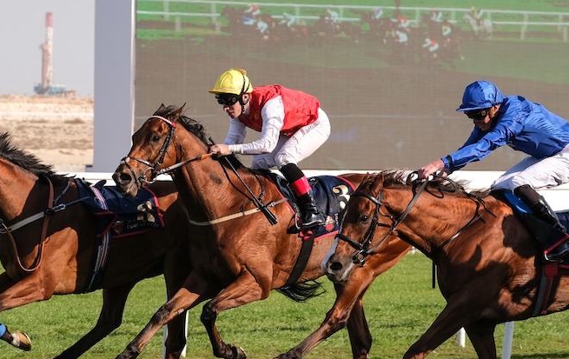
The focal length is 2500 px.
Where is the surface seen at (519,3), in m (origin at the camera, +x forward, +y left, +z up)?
(47.90, -4.51, 3.36)

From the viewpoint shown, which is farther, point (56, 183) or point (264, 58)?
point (264, 58)

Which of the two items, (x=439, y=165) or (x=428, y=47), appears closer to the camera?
(x=439, y=165)

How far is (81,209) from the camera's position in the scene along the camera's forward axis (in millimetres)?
13870

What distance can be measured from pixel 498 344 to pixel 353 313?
15.1ft

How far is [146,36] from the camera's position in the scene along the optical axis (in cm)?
4378

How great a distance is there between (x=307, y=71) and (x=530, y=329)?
2519cm

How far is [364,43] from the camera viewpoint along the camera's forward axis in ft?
150

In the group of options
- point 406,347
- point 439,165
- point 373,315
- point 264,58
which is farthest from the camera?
point 264,58

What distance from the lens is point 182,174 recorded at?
43.8ft

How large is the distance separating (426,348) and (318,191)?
340cm

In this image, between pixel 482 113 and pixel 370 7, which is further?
pixel 370 7

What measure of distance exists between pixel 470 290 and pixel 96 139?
1589 inches

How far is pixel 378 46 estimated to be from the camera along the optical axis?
45907 mm

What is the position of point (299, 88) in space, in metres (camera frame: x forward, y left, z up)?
(43.48, -0.26, 1.58)

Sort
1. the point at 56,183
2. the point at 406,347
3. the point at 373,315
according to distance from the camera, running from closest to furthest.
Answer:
the point at 56,183, the point at 406,347, the point at 373,315

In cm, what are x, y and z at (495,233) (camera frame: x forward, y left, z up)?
(1168, -99, -25)

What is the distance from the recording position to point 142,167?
12944 millimetres

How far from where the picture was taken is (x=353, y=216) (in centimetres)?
1119

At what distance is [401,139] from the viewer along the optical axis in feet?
152

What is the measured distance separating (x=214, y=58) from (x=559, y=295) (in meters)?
32.6

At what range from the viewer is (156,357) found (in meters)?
17.1

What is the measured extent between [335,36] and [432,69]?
91.1 inches
